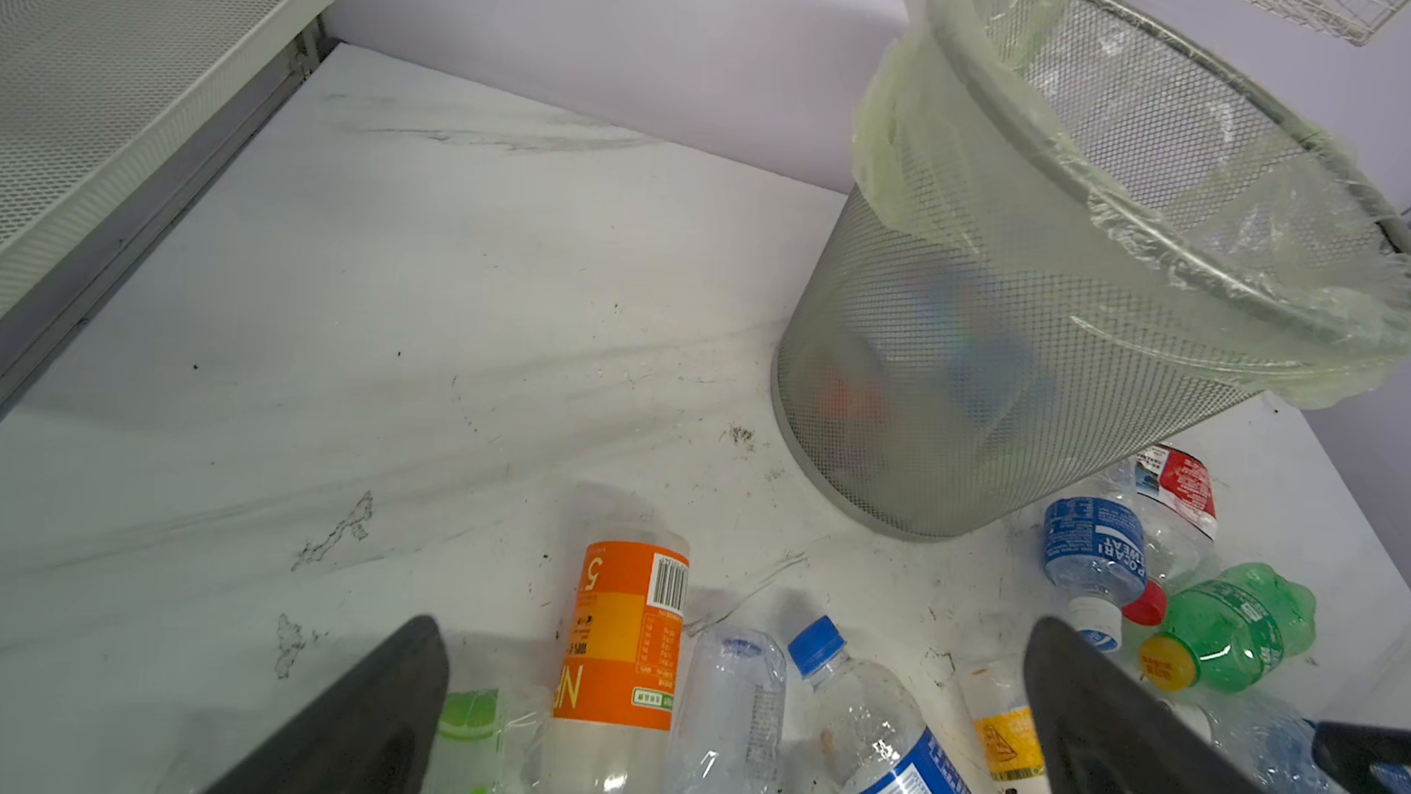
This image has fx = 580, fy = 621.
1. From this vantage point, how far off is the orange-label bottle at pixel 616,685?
Around 0.269 meters
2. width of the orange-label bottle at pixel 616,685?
Around 0.054 meters
